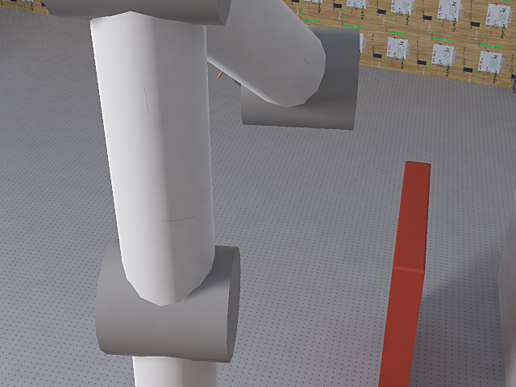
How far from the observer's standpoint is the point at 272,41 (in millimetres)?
486

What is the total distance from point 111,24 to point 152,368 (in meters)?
0.252

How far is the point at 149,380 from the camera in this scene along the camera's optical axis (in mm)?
541

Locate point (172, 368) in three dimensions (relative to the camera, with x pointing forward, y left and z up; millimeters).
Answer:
(531, 58, -120)

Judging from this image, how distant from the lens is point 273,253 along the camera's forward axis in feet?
7.669

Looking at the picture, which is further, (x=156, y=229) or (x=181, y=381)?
(x=181, y=381)

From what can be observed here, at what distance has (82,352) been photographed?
1948mm

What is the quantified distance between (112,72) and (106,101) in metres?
0.022

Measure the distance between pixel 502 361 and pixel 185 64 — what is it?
1.734 meters

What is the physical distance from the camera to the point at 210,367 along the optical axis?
0.552 metres

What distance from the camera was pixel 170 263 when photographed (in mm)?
480

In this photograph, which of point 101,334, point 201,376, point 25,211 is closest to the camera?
point 101,334

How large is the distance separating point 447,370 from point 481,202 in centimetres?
86.2

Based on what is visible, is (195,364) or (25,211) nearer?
(195,364)

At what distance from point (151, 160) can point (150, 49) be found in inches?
2.67

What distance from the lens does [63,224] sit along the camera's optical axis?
2463mm

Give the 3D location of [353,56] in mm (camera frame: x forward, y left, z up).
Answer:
(570, -70, 101)

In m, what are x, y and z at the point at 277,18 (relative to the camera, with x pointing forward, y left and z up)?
(0.483, -0.012, 0.109)

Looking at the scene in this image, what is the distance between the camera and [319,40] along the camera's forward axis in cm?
57.4

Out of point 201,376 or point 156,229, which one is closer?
point 156,229

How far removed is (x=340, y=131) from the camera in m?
3.078

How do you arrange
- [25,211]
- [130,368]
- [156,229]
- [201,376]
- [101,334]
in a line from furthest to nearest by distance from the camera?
[25,211] > [130,368] > [201,376] > [101,334] > [156,229]
